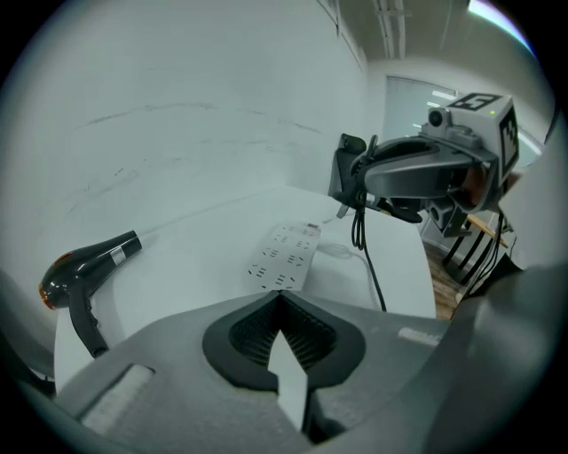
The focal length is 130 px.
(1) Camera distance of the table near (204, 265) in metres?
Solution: 0.214 metres
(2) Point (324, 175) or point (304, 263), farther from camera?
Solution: Point (324, 175)
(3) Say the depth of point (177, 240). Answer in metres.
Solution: 0.261 metres
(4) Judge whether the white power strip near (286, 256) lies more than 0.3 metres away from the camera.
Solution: No
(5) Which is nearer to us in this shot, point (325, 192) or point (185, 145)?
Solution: Point (185, 145)
